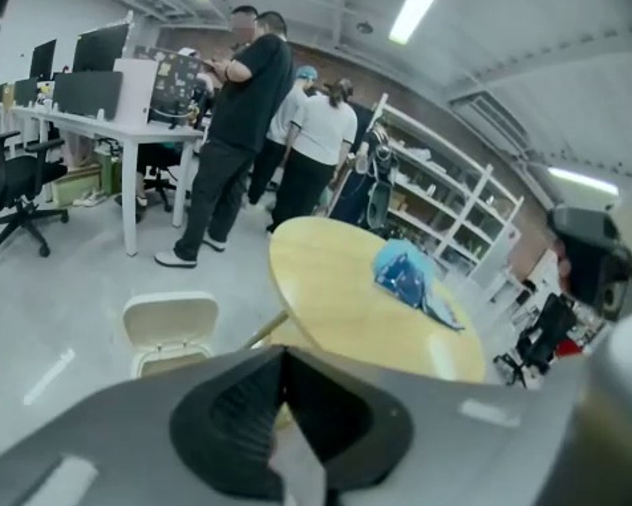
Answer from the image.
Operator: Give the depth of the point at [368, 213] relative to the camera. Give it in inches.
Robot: 77.7 inches.
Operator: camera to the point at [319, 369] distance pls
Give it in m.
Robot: 0.082 meters.
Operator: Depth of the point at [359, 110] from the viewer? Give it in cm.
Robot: 243.8 centimeters.
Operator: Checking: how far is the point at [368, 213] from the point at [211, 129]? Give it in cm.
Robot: 156.1 centimeters.
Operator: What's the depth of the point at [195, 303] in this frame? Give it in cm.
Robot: 31.3 centimeters.
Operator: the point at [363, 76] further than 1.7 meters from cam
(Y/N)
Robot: Y.
